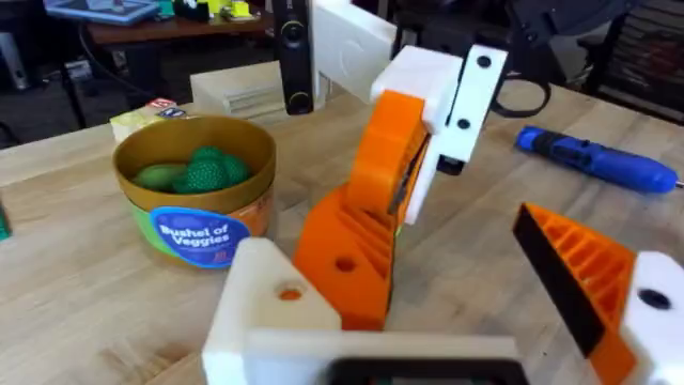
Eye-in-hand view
In terms of depth, which comes first from the camera: the holder seen at (196, 197) or point (24, 39)?
Options: point (24, 39) | the holder seen at (196, 197)
the holder seen at (196, 197)
Say the depth of point (117, 268).
Options: 187 millimetres | 358 millimetres
358 millimetres
Is the camera more than 900 millimetres away from point (621, 231)?
Options: Yes | No
No
